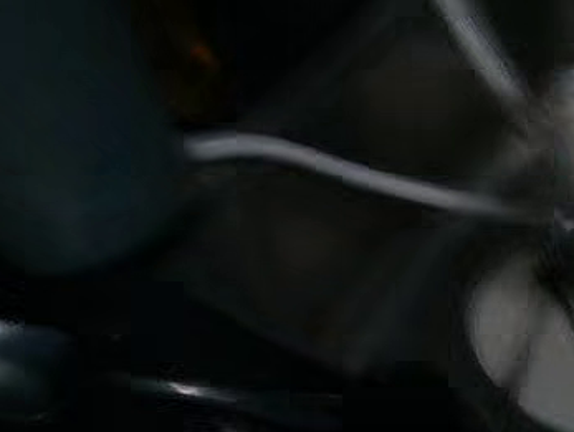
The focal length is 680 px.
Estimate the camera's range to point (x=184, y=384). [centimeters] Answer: approx. 24.7 centimeters
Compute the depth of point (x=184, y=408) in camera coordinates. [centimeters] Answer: approx. 23.9 centimeters
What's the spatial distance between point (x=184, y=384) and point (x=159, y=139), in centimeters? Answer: approx. 12.4 centimeters
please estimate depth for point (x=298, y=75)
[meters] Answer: approx. 0.378 meters
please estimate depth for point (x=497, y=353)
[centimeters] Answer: approx. 43.2 centimeters
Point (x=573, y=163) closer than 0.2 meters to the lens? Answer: no
